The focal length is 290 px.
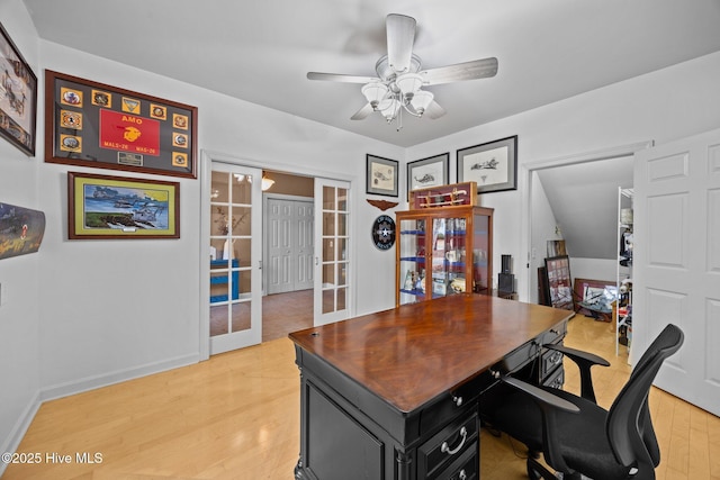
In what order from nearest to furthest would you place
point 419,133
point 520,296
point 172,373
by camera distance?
1. point 172,373
2. point 520,296
3. point 419,133

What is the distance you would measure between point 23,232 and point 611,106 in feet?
14.6

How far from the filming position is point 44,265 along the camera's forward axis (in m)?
2.12

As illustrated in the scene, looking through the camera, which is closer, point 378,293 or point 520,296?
point 520,296

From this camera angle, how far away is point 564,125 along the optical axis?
115 inches

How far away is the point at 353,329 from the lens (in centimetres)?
147

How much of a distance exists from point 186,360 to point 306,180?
437 cm

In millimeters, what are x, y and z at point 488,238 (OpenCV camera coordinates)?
(1572, -14, 3541)

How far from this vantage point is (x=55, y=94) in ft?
7.00

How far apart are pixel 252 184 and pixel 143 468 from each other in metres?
2.46

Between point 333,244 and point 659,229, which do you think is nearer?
point 659,229

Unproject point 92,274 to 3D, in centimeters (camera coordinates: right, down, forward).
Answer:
(-212, 28, 230)

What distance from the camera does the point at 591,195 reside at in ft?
13.1

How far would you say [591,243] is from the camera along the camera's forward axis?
4.52m

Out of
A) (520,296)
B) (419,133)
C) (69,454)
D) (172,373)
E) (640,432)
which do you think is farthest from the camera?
(419,133)

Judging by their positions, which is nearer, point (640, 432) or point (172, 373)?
point (640, 432)

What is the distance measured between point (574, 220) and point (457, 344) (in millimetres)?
4281

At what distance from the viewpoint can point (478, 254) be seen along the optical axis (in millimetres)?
3508

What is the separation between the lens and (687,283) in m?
2.17

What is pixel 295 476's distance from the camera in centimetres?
141

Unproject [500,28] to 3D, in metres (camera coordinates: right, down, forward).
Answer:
(0.93, -1.40, 1.92)

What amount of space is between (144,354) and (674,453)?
12.4 ft

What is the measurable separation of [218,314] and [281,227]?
3.31 m
